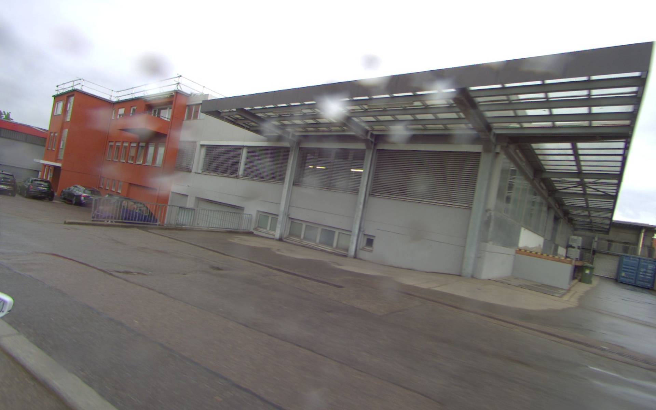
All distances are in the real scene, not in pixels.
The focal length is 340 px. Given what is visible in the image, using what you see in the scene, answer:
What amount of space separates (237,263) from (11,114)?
75879 mm

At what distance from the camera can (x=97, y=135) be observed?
3177 centimetres

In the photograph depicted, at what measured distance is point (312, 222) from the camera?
15.7 m

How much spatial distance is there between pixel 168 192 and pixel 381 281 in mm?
20810

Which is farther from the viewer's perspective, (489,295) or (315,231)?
(315,231)

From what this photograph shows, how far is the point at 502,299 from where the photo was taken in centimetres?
831

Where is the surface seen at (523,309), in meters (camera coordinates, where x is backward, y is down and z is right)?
(-7.53, 2.05, 4.34)

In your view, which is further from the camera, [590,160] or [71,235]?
[590,160]

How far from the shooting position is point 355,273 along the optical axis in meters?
9.55

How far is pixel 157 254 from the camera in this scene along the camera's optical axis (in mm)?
8134

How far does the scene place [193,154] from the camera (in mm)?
23262

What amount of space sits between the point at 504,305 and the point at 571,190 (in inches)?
589

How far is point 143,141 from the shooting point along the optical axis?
27.2m

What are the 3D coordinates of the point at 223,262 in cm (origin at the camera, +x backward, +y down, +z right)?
(-825, 113, -258)

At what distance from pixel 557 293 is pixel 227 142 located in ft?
59.7

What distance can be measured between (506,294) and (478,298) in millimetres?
1521

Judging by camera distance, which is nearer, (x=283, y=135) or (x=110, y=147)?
(x=283, y=135)

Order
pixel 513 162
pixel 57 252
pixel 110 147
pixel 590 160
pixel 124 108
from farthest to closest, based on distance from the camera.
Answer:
pixel 110 147 > pixel 124 108 > pixel 590 160 > pixel 513 162 > pixel 57 252

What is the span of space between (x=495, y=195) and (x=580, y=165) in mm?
4692

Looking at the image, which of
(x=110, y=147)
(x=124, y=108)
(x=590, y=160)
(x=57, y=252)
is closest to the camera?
(x=57, y=252)

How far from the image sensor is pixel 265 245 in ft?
46.4

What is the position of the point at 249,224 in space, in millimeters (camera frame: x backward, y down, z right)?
(-18602, 541, -4436)

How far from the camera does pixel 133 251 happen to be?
798cm
